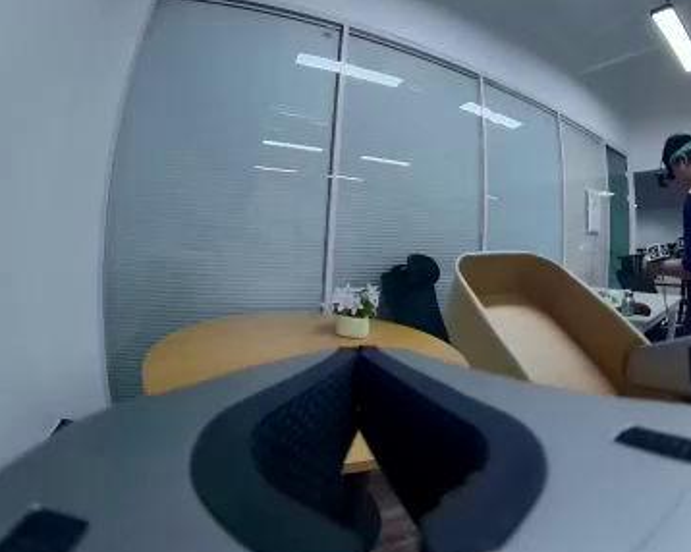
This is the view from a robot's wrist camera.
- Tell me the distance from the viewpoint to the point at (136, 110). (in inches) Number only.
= 40.3
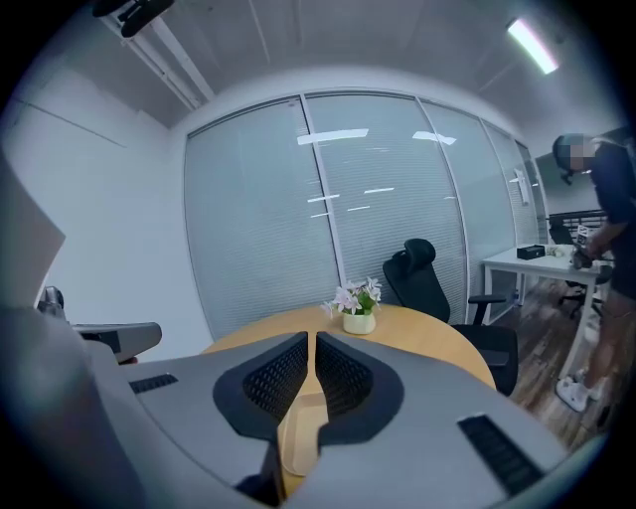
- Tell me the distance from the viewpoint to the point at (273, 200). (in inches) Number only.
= 35.7
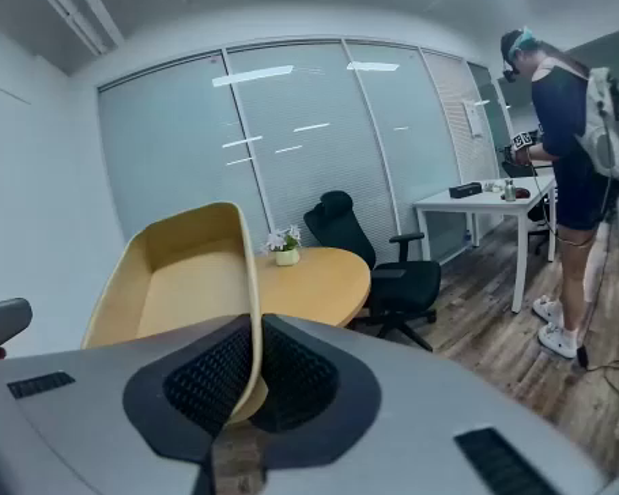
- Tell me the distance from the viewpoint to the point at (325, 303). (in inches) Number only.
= 26.5
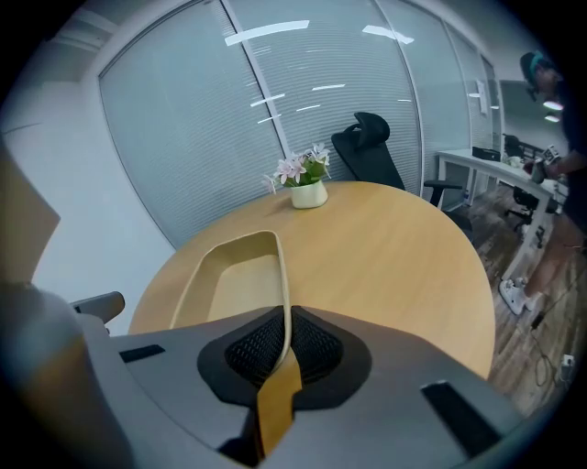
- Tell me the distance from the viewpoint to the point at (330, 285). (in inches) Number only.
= 7.9
